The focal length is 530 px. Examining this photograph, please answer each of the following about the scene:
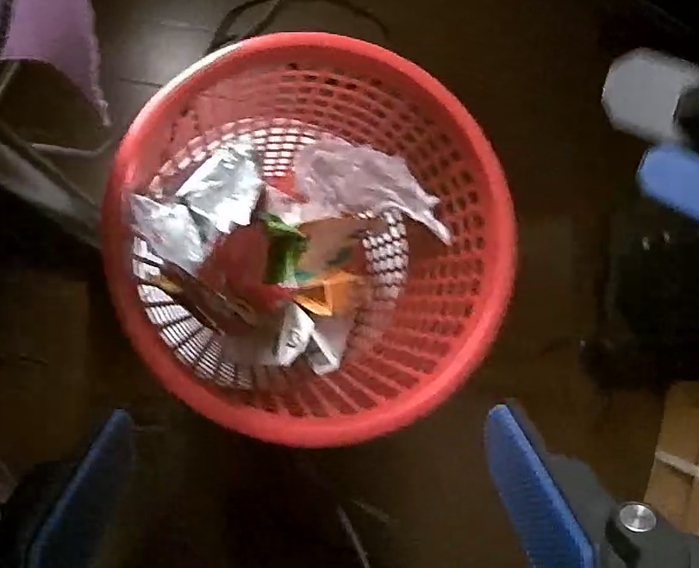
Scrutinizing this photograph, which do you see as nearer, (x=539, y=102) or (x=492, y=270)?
(x=492, y=270)

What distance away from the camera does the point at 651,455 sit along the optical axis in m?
0.788

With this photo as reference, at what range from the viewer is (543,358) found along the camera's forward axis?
2.408 ft

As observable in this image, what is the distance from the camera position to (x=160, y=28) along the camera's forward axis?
25.20 inches

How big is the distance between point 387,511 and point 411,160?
18.62 inches

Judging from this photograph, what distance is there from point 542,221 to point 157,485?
63.9cm

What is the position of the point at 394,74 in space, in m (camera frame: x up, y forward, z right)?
(0.112, 0.269, 0.025)

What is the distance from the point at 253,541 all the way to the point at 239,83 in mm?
528

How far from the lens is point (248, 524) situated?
0.582 metres

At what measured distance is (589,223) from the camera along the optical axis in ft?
2.559

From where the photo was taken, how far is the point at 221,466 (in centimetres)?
58.2

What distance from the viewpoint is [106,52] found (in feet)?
2.032

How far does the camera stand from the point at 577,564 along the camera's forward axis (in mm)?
67

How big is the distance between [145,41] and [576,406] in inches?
32.13

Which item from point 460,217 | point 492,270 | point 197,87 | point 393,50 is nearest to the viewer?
point 197,87

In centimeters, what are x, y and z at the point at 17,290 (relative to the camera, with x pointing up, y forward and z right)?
(-1.0, 50.8, -36.7)

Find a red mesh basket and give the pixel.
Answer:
(448, 356)
